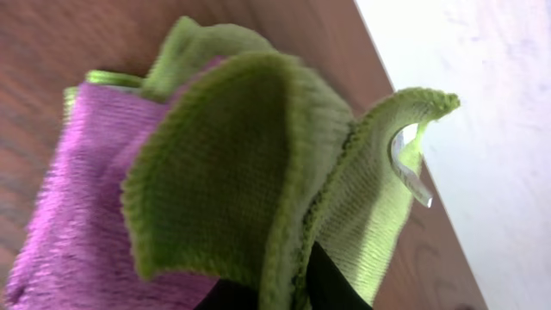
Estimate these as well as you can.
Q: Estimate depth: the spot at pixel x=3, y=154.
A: Approximately 128 mm.
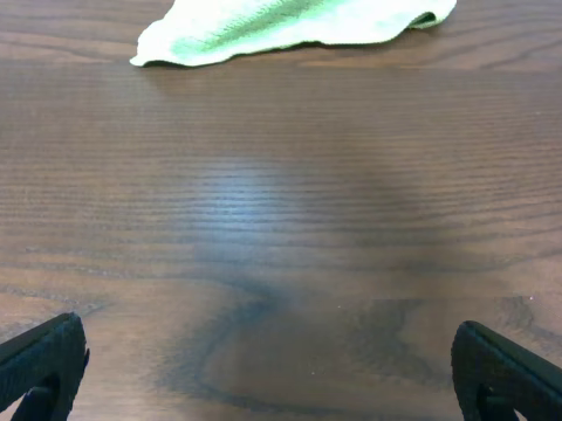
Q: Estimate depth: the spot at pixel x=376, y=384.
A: Approximately 176 mm.
